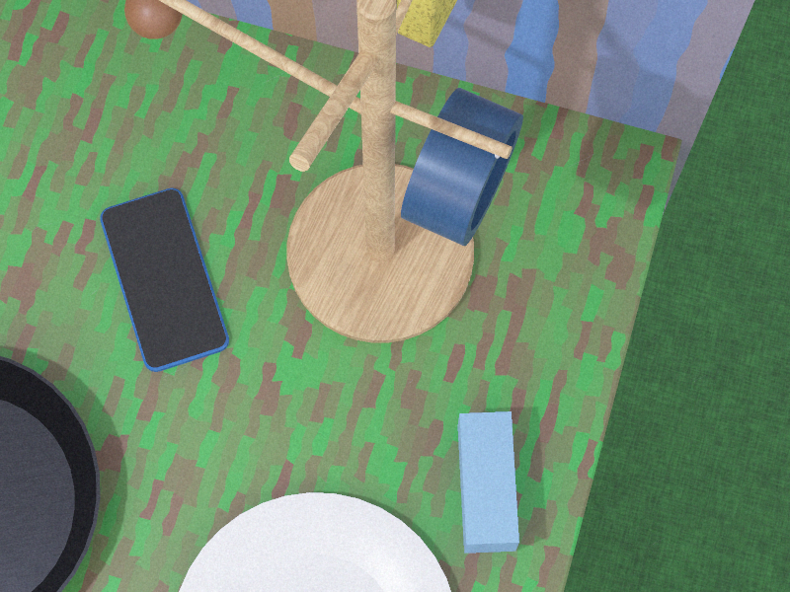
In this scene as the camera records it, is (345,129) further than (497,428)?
Yes

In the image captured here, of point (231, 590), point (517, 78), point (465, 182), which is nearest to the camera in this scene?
point (465, 182)

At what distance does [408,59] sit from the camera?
1559mm

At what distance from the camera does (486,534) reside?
1.406 metres

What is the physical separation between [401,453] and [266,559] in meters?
0.140

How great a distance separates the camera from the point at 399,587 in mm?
1429

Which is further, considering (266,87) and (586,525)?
(586,525)

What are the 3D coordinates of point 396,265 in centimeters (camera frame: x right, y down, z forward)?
(0.1, -2.5, 150.2)

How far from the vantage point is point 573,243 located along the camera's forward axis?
1.524 meters

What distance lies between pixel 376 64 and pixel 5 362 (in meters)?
0.489

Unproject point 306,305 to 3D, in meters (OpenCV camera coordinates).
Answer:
(-0.074, 0.008, 1.495)

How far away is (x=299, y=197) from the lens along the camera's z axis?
1.535 meters

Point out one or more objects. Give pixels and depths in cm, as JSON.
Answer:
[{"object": "phone", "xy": [164, 279], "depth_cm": 150.4}]

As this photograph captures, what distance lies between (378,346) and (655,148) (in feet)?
0.976

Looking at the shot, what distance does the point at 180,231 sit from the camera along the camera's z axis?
1.517m

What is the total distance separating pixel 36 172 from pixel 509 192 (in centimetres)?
40.7

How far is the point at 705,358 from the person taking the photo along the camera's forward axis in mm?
2399

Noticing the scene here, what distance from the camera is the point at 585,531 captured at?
2.330 meters
